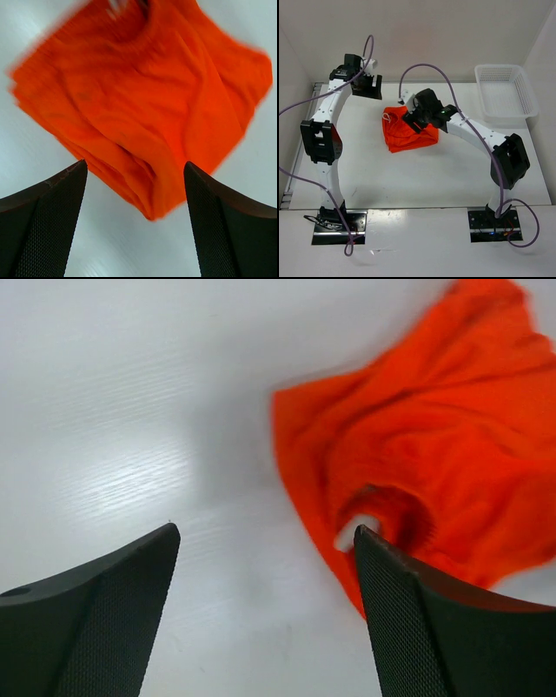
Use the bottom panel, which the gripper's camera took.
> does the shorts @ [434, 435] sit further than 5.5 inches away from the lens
Yes
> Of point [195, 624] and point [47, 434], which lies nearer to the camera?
It's point [47, 434].
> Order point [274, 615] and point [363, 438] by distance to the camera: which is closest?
Going with point [363, 438].
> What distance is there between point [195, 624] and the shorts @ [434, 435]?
Straight line: 10.9 inches.
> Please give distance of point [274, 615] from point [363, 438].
7.4 inches or so.
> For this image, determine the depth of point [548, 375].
I'd estimate 11.7 inches.
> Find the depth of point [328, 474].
Roughly 11.2 inches from the viewpoint.
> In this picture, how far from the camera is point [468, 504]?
Somewhere near 12.3 inches.
